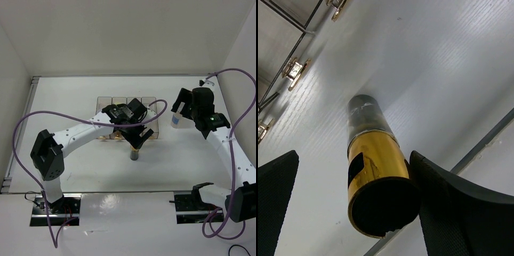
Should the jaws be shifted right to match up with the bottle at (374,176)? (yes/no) Yes.
